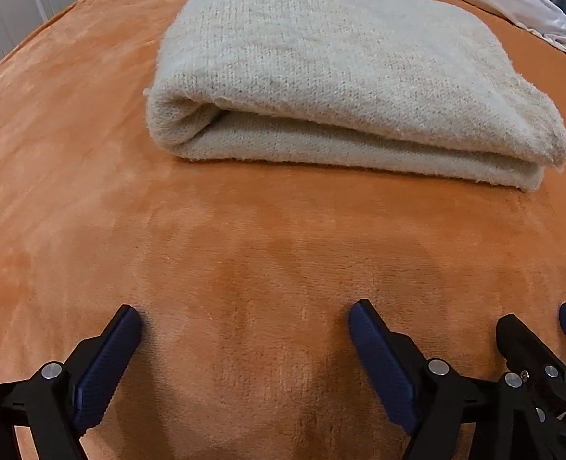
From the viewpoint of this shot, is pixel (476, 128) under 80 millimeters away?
no
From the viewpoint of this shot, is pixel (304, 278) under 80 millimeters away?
no
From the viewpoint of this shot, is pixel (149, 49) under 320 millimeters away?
yes
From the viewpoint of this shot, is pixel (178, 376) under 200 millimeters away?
yes
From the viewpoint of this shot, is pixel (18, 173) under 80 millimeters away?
no
